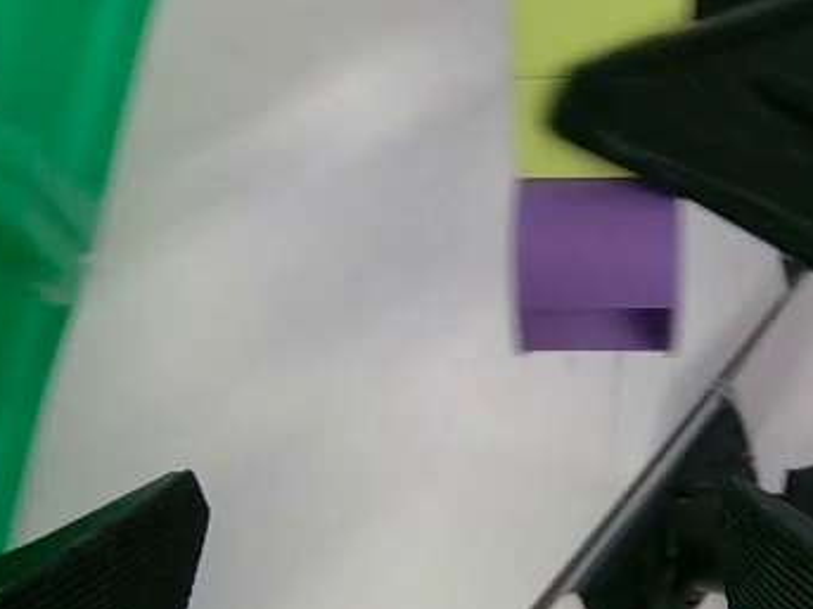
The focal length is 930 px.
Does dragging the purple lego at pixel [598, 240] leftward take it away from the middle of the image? No.
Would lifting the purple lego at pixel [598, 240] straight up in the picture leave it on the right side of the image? Yes.
